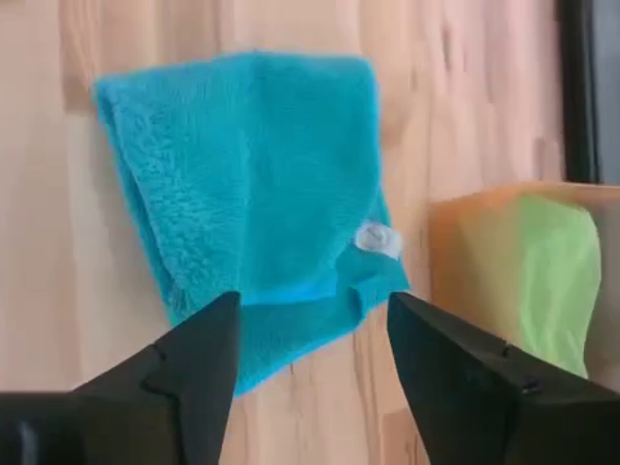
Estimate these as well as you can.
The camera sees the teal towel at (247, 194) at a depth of 0.211m.
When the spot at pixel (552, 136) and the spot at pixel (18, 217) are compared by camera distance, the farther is the spot at pixel (552, 136).
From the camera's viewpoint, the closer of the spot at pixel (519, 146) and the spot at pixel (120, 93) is the spot at pixel (120, 93).
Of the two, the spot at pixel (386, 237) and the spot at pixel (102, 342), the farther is the spot at pixel (386, 237).
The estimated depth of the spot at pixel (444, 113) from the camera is 0.312m.
